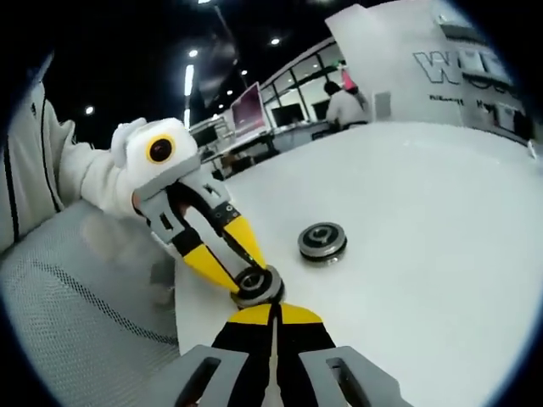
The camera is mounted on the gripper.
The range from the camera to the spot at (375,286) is 10.7 cm.
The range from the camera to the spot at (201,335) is 11.7 cm.
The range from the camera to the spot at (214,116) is 476.7 cm.
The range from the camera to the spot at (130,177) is 12.0 cm.
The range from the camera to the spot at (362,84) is 167.3 cm.
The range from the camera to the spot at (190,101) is 349.0 cm.
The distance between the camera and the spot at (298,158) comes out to 54.8 cm.
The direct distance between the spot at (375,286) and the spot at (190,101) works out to 500.5 cm.
